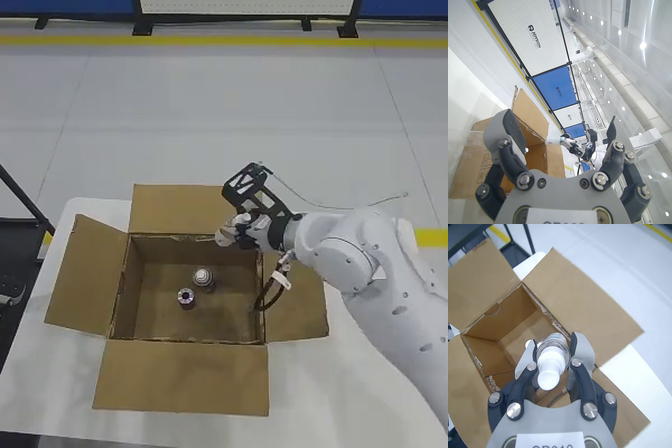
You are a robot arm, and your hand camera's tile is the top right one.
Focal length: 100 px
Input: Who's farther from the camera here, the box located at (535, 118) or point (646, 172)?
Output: point (646, 172)
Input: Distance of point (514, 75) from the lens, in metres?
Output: 1.97
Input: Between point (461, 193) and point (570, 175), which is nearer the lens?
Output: point (461, 193)
